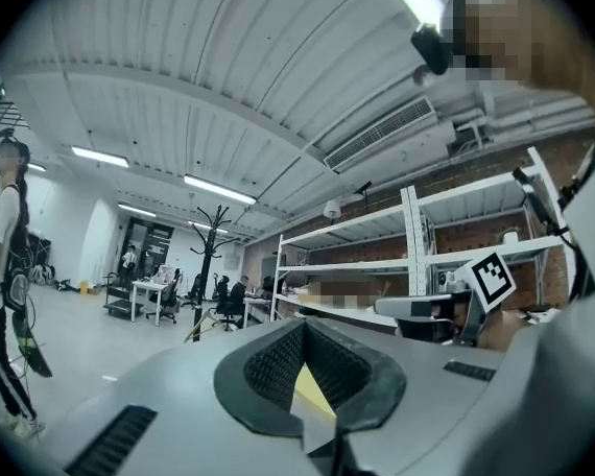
Am I right that the rack at (206, 261) is closer to the camera than the surface at (318, 246), or not?
yes
Depth-wise, the surface at (312, 251) or the surface at (378, 152): which comes first?
surface at (378, 152)
Find the depth of the surface at (413, 332). (in meters)
0.19
How far is the surface at (417, 115) from me, looking through this camera, in meters?
0.97
Which is closer: the surface at (300, 117), the surface at (208, 290)?
surface at (300, 117)
